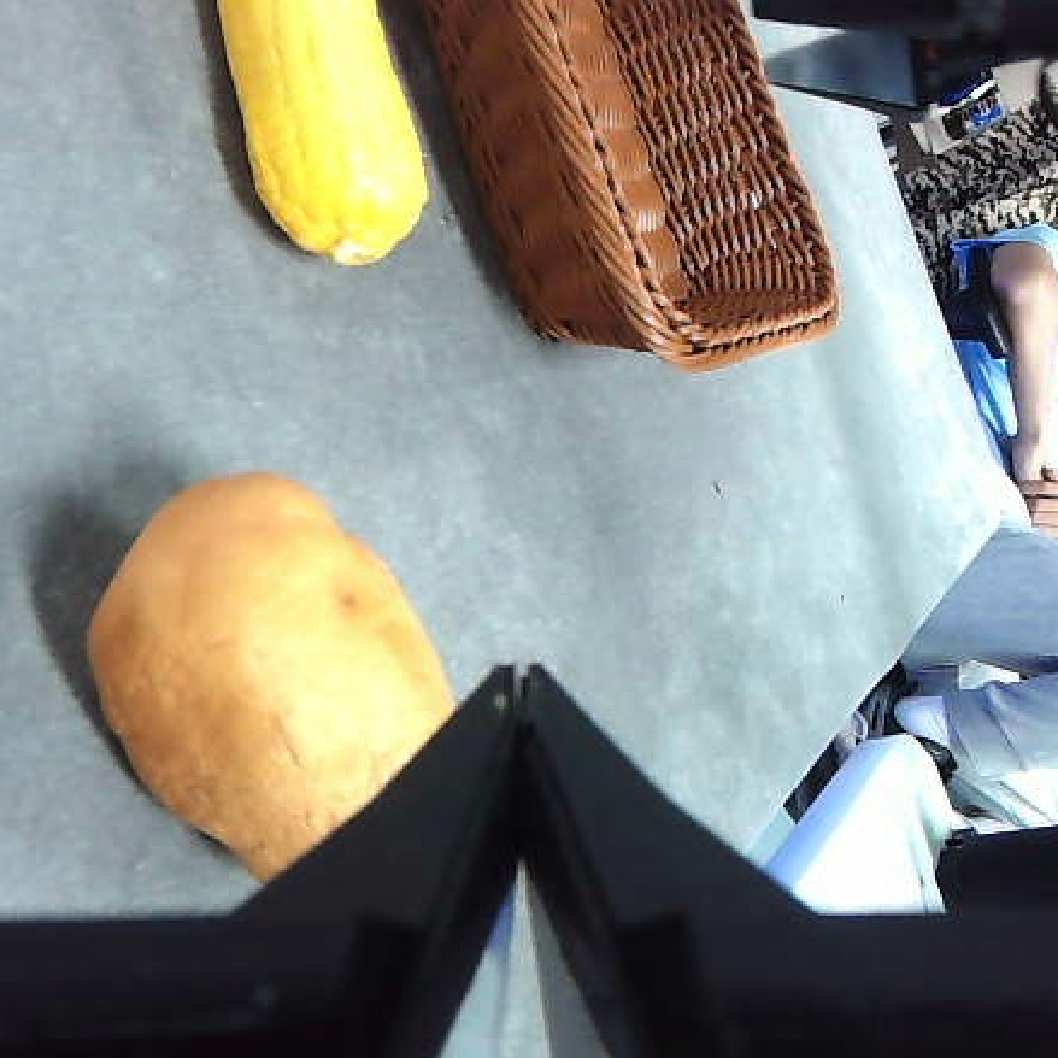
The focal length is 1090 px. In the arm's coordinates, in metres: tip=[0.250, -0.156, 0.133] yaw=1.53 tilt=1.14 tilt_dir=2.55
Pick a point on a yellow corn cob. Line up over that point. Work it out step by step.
Yellow corn cob: pixel (336, 155)
Spot straight below the gripper: (19, 848)
Offset right in the image: about 0.021 m
Offset up in the image: about 0.165 m
Image right, in the arm's axes = (cos(yaw), sin(yaw)) = (cos(1.53), sin(1.53)) = (0.041, 0.999)
Image up, in the arm's axes = (-sin(yaw), cos(yaw)) = (-0.999, 0.041)
Move = offset right * image right + offset up * image up = 0.021 * (0.041, 0.999) + 0.165 * (-0.999, 0.041) = (-0.164, 0.028) m
Target = tip + move = (0.250, -0.156) + (-0.164, 0.028) = (0.086, -0.128) m
Length of the move = sqrt((-0.164)^2 + 0.028^2) = 0.166 m
Lined up before moving (within 0.02 m)? 0.166 >= 0.02, so no
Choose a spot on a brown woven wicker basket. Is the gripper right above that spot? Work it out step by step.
Brown woven wicker basket: pixel (603, 237)
Spot straight below the gripper: (19, 848)
Offset right in the image: about 0.108 m
Offset up in the image: about 0.187 m
Image right, in the arm's axes = (cos(yaw), sin(yaw)) = (cos(1.53), sin(1.53)) = (0.041, 0.999)
Image up, in the arm's axes = (-sin(yaw), cos(yaw)) = (-0.999, 0.041)
Move = offset right * image right + offset up * image up = 0.108 * (0.041, 0.999) + 0.187 * (-0.999, 0.041) = (-0.182, 0.116) m
Target = tip + move = (0.250, -0.156) + (-0.182, 0.116) = (0.068, -0.040) m
Length of the move = sqrt((-0.182)^2 + 0.116^2) = 0.216 m
Lined up (within 0.02 m)? 0.216 >= 0.02, so no
